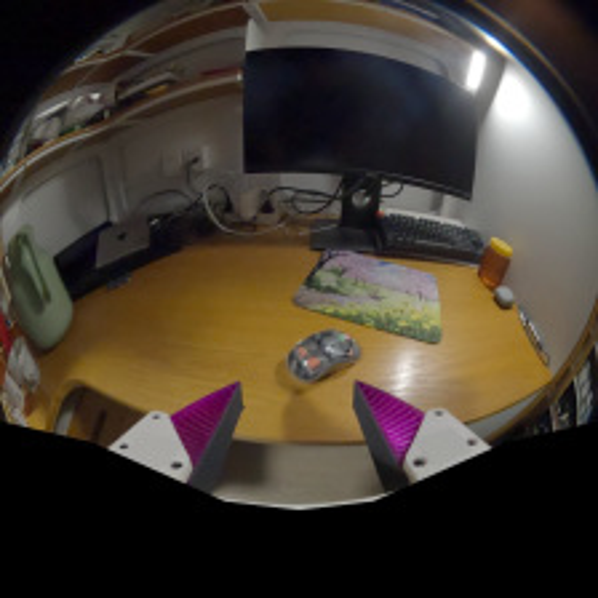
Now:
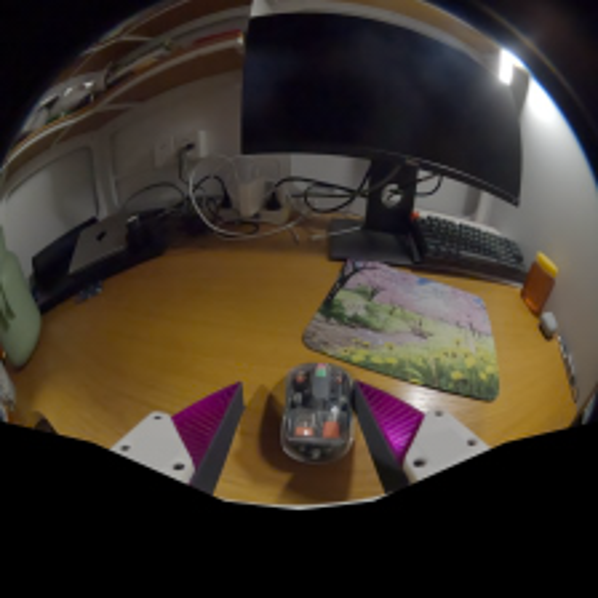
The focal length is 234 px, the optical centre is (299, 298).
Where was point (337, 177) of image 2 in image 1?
[318, 186]
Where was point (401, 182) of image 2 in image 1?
[369, 188]
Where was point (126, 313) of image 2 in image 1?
[159, 293]
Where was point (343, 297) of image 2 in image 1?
[320, 275]
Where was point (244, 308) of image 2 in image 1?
[251, 284]
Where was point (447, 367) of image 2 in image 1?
[394, 318]
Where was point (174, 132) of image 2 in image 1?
[180, 146]
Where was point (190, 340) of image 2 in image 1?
[215, 305]
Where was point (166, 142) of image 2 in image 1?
[174, 155]
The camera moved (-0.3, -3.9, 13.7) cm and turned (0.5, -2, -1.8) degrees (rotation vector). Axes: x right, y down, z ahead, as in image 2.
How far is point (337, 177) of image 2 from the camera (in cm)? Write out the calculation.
Match in image 1: (318, 186)
Lens distortion: too large to triangulate
Estimated depth ≈ 55.8 cm
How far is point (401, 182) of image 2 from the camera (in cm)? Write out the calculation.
Match in image 1: (369, 188)
Lens distortion: too large to triangulate
Estimated depth ≈ 40.4 cm
